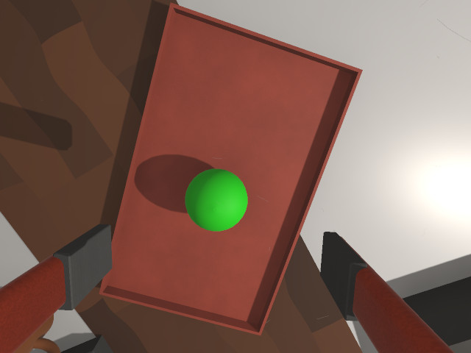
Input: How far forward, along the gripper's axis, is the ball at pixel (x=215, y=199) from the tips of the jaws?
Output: About 9cm.
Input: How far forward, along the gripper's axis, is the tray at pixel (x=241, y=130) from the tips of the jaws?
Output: About 14cm.
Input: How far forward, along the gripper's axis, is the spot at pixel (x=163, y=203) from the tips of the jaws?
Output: About 14cm.
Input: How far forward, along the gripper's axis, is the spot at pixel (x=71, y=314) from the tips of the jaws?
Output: About 15cm.
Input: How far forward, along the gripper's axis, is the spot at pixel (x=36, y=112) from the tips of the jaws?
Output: About 14cm.
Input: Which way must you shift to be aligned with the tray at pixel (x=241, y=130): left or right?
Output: Right.
